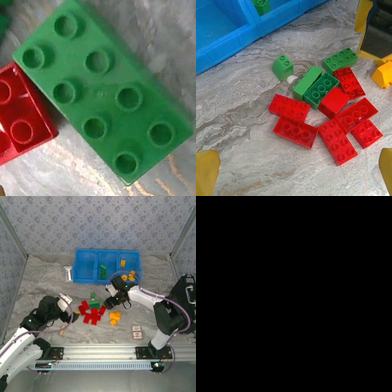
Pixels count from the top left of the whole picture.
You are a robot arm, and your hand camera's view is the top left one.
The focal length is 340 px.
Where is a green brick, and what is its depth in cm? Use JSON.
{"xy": [102, 88], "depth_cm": 11.7}
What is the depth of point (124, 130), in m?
0.117
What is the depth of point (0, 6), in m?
0.140
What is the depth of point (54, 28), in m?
0.115
